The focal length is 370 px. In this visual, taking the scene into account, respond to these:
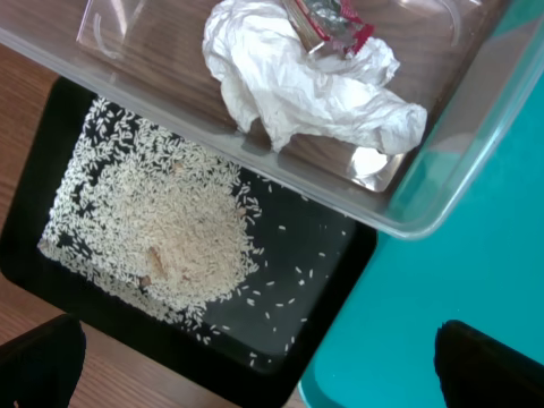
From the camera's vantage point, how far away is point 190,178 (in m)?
0.310

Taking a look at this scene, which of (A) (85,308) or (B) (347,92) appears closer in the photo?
(B) (347,92)

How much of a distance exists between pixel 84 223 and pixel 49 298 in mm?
70

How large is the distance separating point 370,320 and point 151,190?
21.6cm

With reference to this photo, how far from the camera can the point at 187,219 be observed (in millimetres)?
315

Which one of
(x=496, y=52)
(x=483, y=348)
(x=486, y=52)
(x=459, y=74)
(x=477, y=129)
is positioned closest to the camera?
(x=483, y=348)

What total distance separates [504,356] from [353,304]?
9.59 inches

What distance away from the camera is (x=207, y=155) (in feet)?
1.005

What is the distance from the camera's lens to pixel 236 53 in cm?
24.5

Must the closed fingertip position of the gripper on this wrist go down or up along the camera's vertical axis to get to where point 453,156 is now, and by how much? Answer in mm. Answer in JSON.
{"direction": "up", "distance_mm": 61}

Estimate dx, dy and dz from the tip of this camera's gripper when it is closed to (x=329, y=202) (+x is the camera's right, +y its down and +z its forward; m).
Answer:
(0.036, -0.035, 0.120)

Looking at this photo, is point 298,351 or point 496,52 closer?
point 496,52

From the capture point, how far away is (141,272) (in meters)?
0.327

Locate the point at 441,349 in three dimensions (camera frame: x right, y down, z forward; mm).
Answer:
(44, 38, 95)

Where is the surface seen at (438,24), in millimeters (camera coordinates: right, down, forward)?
(124, -135, 278)

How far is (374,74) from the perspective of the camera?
0.903 ft

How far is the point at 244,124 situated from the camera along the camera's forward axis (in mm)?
285

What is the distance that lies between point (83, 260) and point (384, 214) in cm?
26.9

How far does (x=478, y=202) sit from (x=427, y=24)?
0.141m

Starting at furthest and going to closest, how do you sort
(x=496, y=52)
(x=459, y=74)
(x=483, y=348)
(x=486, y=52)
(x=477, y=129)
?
(x=459, y=74) → (x=486, y=52) → (x=496, y=52) → (x=477, y=129) → (x=483, y=348)

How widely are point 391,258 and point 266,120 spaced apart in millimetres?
150

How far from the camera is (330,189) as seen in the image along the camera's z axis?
0.238 m

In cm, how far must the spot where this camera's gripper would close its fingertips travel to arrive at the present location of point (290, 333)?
24.1

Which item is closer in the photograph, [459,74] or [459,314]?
[459,74]

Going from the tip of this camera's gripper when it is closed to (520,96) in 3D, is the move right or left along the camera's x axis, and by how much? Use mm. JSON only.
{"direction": "right", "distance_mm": 128}

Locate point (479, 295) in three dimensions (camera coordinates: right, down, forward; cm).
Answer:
(16.7, 7.4, 29.8)

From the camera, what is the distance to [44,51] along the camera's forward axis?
21.7cm
